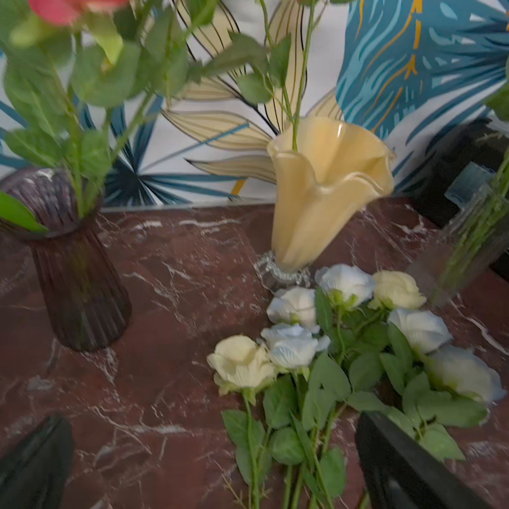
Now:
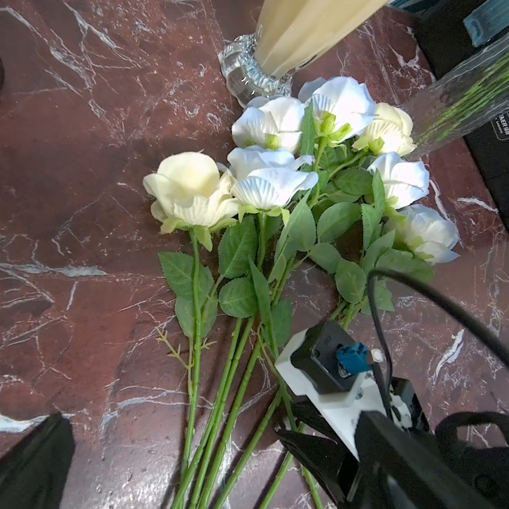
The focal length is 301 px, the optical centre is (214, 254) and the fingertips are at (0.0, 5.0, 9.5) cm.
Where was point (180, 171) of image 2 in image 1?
[229, 349]
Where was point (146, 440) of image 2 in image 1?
out of view
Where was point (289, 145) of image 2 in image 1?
[308, 318]
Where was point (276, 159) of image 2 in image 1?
[291, 333]
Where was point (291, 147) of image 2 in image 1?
[311, 319]
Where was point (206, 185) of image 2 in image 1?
[248, 356]
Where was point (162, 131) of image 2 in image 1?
[220, 323]
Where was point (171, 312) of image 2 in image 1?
[233, 462]
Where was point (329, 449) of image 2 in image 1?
out of view
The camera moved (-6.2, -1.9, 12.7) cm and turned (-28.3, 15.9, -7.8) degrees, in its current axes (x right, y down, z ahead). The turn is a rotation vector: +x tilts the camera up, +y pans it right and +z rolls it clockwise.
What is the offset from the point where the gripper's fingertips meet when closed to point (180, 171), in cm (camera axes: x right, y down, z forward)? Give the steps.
In image 1: (229, 349)
Lens distortion: small
With the camera's turn undone = (229, 349) rotated by (28.3, -15.9, 7.8) degrees = (141, 192)
Disparity in x = 141 - 180 = -39 px
Pixels from centre = 141 - 214 = -73 px
Depth = (focal length · move right - pixels from centre · move ahead) / disparity = (301 · (-6.2) - (-73) · 12.7) / (-39) = (-1866.2 - (-927.1)) / (-39) = -939.1 / (-39) = 24.1 cm
Right of the camera ≈ -2.7 cm
Down from the camera ≈ -6.3 cm
Offset = (right, down, depth) - fingertips = (-2.7, -6.3, 24.1) - (0.0, 5.0, 9.5) = (-2.7, -11.3, 14.6) cm
Is that point where the fingertips would close? no
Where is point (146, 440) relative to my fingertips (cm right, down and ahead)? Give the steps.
In image 1: out of view, so can't triangulate
Estimated depth ≈ 24.0 cm
Right of the camera ≈ -5.4 cm
Down from the camera ≈ 13.9 cm
Offset = (right, down, depth) - fingertips = (-5.4, 13.9, 24.0) - (0.0, 5.0, 9.5) = (-5.4, 8.9, 14.5) cm
Is that point where the fingertips would close? no
